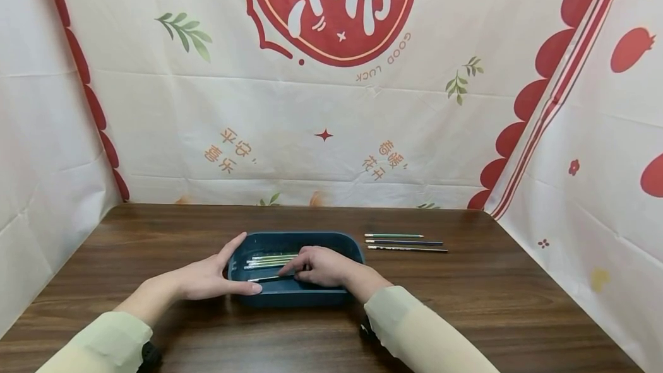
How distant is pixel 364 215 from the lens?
0.806m

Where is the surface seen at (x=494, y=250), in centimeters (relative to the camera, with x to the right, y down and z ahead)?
(39.2, 17.1, 73.2)

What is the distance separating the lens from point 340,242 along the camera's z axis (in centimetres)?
59.5

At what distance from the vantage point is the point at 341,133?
72.0cm

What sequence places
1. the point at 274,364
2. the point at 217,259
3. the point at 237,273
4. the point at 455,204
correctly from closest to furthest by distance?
the point at 274,364, the point at 217,259, the point at 237,273, the point at 455,204

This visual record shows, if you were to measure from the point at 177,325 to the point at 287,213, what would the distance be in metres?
0.386

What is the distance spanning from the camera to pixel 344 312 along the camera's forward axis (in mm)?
526

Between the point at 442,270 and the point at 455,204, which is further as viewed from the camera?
the point at 455,204

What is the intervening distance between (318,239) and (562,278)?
0.538 metres

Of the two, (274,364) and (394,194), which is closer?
(274,364)

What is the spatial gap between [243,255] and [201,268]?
0.110 metres

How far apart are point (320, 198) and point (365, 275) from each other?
369 millimetres

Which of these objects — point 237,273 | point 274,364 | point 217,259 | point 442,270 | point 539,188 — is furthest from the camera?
point 539,188

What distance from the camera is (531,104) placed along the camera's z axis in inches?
28.79

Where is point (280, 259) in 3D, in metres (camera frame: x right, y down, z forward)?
(-0.104, 0.164, 0.600)

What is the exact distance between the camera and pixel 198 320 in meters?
0.486

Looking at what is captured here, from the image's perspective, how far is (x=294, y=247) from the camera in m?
0.621

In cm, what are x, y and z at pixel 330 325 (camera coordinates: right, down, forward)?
(-0.1, 26.2, 50.0)

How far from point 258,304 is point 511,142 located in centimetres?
73.8

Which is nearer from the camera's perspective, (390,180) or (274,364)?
(274,364)

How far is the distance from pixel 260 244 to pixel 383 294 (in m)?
0.291

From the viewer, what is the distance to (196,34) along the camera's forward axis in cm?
54.6

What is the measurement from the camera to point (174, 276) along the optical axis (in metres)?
0.430
